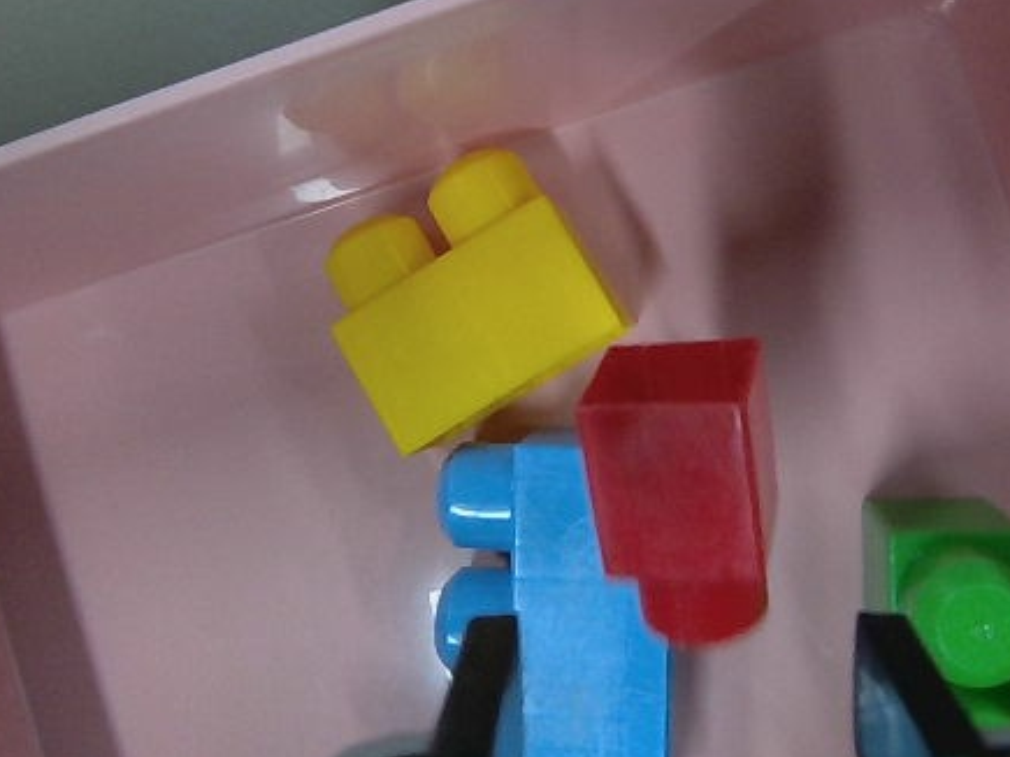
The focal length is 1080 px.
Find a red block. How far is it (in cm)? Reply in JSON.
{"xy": [672, 481], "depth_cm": 18.5}
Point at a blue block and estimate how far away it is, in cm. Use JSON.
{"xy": [590, 660], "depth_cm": 25.8}
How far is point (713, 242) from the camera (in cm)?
28.9
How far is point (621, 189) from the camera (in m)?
0.293
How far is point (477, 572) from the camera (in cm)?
27.8
